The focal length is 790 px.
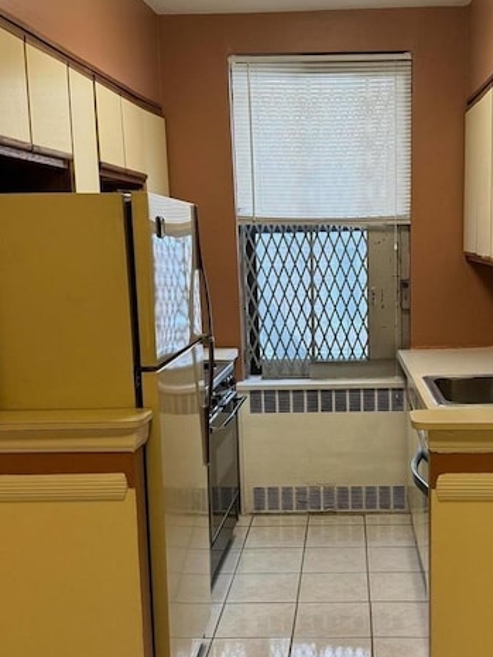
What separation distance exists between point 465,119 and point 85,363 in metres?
2.77

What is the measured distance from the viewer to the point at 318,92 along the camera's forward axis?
424 centimetres

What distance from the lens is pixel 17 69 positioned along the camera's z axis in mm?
2539

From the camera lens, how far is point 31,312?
7.05 ft

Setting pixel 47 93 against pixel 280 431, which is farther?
pixel 280 431

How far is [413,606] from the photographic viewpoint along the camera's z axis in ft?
10.2

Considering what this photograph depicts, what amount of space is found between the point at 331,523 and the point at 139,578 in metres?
2.13

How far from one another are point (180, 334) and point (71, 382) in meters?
0.41

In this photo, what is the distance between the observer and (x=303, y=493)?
423 cm

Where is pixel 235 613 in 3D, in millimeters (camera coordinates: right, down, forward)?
(-46, 1164, 3163)

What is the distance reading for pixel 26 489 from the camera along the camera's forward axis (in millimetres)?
2106

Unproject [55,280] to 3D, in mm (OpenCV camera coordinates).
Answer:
(-493, -122, 2134)

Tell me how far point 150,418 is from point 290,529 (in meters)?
2.10

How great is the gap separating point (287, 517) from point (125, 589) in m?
2.19

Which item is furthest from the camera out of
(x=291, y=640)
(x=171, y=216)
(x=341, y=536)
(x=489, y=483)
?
(x=341, y=536)

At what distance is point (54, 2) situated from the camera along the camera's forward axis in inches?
116

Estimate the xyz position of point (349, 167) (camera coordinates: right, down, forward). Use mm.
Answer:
(556, -857, 4245)

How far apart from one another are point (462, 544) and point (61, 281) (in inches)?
49.2

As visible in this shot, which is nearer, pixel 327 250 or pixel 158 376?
pixel 158 376

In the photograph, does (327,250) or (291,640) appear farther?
(327,250)

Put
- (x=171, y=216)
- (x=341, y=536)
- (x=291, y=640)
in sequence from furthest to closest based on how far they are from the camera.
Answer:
(x=341, y=536) > (x=291, y=640) > (x=171, y=216)

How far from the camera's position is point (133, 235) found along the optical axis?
2.13 metres

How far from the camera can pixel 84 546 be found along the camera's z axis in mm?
2110
